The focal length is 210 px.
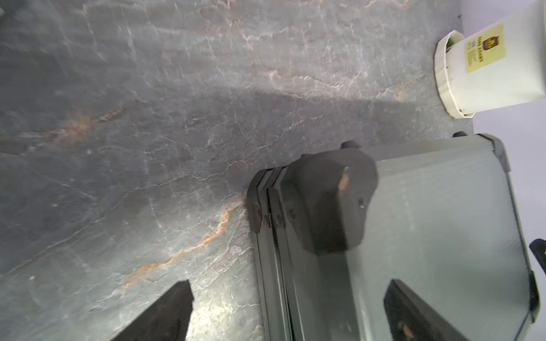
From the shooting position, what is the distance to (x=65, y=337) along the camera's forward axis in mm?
132

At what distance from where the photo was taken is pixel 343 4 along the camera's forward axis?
277mm

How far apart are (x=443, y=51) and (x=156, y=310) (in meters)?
0.534

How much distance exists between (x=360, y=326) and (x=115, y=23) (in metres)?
0.239

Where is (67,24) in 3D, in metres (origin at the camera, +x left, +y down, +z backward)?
(0.132, -0.088, -0.144)

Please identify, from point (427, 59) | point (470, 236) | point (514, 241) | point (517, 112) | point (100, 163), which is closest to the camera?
point (100, 163)

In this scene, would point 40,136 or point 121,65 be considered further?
point 121,65

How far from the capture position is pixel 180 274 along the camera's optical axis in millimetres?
163

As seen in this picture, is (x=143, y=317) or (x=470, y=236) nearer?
(x=143, y=317)

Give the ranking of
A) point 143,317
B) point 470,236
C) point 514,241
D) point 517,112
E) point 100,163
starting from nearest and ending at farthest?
point 143,317 < point 100,163 < point 470,236 < point 514,241 < point 517,112

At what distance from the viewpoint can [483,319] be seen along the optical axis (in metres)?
0.168

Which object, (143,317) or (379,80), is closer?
(143,317)

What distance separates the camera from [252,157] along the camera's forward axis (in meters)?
0.199

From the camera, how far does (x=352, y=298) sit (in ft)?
0.352

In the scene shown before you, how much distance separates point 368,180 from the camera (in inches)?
4.78

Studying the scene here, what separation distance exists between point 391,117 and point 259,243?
0.893 ft

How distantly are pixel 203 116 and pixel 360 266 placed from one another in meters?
0.155

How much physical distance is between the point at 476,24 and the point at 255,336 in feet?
2.371

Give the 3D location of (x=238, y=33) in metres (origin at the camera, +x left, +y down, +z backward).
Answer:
(0.032, -0.120, -0.201)

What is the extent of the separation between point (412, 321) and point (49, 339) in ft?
0.640

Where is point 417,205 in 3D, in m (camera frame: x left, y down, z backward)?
(-0.103, 0.024, -0.145)

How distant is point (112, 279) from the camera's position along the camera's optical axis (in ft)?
0.474

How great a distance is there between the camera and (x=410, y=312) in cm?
7.8
